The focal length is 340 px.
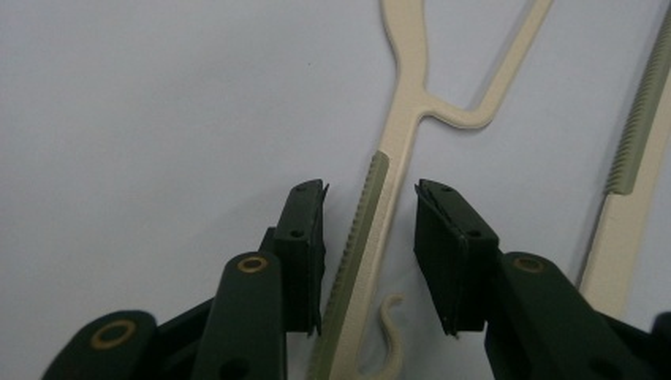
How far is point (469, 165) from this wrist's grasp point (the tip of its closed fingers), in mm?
39

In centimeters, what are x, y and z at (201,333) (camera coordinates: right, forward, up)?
(-2.6, 6.6, -2.8)

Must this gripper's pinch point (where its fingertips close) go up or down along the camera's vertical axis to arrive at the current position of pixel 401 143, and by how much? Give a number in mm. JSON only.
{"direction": "up", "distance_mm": 23}

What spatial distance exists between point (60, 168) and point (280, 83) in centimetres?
8.1

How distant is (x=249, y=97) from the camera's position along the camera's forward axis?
126 mm

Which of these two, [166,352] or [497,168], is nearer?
[166,352]

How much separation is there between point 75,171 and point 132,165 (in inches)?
0.76

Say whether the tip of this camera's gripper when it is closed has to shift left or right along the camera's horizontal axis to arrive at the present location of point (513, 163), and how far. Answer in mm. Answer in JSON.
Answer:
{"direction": "right", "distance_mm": 51}

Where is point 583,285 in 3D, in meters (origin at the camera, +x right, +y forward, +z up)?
(0.075, 0.103, -0.029)

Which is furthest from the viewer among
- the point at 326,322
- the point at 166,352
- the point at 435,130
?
the point at 435,130

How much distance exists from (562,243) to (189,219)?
0.120 m

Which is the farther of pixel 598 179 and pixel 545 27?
pixel 545 27

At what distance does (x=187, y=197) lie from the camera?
0.372 feet

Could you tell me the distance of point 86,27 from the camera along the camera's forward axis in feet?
0.446

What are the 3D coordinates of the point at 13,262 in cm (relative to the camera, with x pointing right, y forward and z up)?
(-10.1, 10.7, -2.2)

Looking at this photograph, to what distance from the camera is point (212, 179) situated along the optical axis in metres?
0.115

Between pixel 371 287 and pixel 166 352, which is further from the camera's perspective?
pixel 371 287

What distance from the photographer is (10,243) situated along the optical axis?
108 millimetres

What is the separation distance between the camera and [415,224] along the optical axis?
4.35 inches

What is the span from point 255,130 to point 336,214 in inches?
1.64

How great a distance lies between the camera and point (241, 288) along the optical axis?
62 mm

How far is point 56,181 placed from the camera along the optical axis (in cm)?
11.5

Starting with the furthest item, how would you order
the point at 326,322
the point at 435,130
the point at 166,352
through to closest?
1. the point at 435,130
2. the point at 326,322
3. the point at 166,352

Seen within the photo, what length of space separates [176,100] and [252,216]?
0.054 m

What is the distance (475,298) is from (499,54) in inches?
4.00

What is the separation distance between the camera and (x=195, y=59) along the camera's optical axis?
131 millimetres

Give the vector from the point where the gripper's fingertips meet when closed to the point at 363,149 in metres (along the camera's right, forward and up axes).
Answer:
(0.000, 0.005, 0.021)
